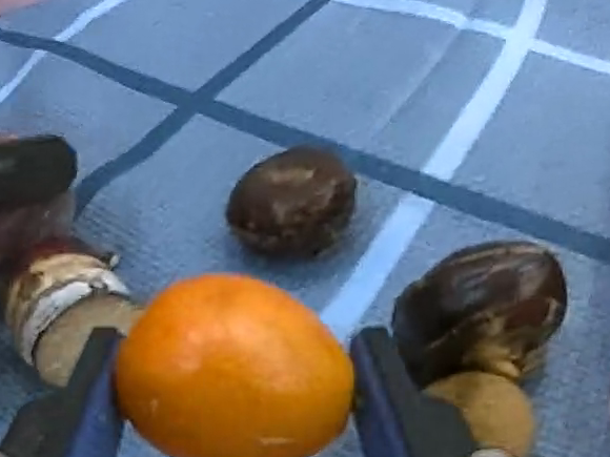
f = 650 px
Width of the dark round fruit at (293, 203) greater than 20 mm?
yes
Between the small tan fruit at (491, 406) and the dark round fruit at (293, 203), what's closest to the camera?
small tan fruit
Give the depth of the dark brown fruit at (481, 311) relative to the camera. I need it in mm. Number only.
129
